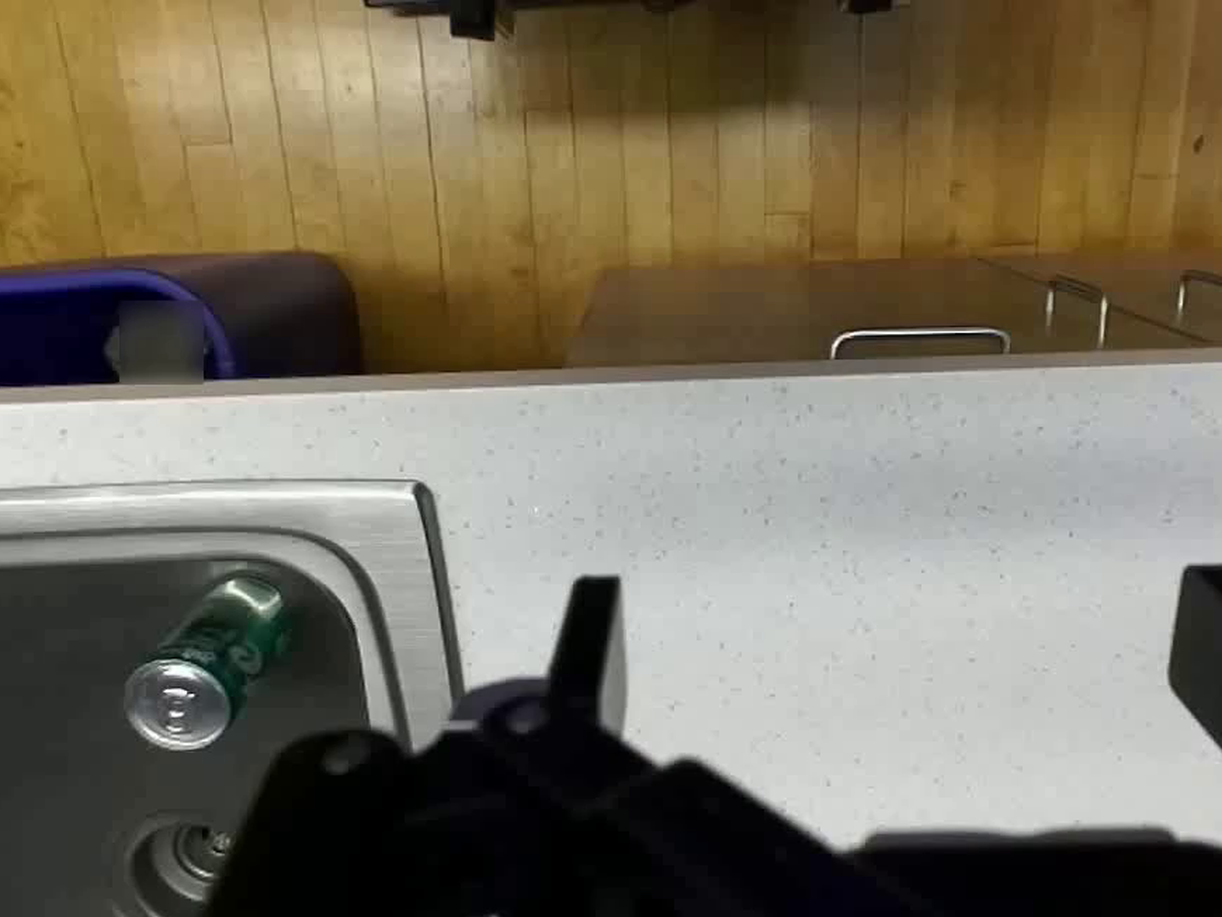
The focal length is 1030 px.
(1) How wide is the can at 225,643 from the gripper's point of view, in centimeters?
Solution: approximately 5.0 cm
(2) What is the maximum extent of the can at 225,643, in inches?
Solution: approximately 4.2 in
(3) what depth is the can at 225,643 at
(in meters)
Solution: approximately 0.532 m
